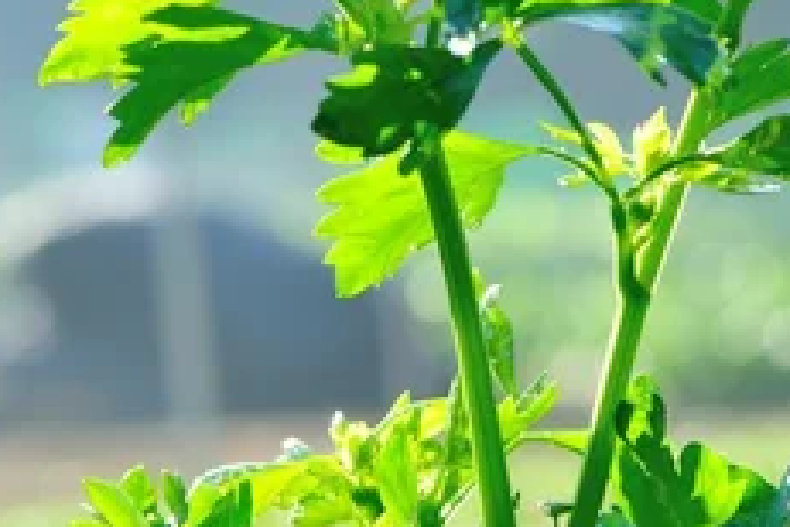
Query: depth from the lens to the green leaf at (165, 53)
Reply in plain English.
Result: Approximately 1.063 metres.
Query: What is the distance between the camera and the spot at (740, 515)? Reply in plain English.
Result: That's 1.103 metres.
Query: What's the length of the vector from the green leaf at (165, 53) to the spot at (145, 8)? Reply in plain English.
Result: My estimate is 0.013 metres.
